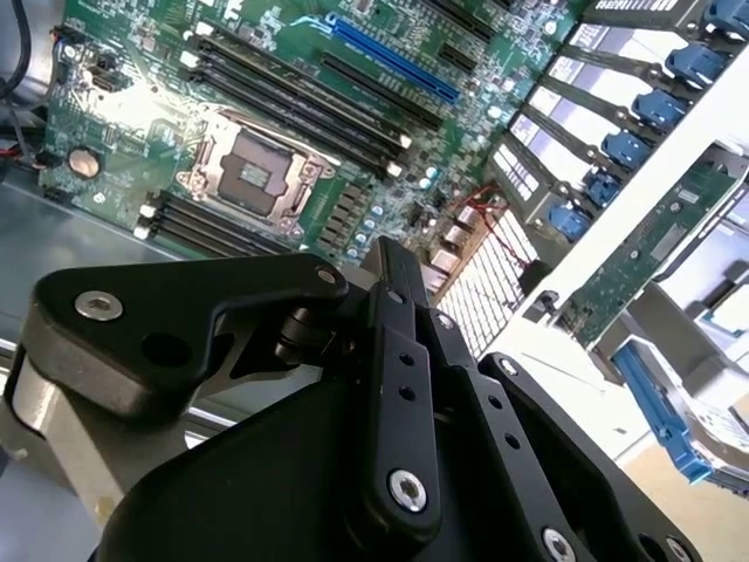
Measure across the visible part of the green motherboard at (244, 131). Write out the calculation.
Real size ≈ 32.2 cm
Edges: (47, 131), (502, 131)
Size in pixels = 502 - 47 = 455 px
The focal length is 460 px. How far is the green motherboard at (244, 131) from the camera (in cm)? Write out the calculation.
Distance from the camera = focal length · real size / size in pixels = 460 · 32.2 / 455 = 32.6 cm
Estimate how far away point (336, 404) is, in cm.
8.2
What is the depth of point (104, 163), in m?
0.336
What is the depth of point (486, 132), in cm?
32.4
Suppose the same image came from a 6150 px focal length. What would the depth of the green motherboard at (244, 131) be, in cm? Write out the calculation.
Distance from the camera = focal length · real size / size in pixels = 6150 · 32.2 / 455 = 435.2 cm
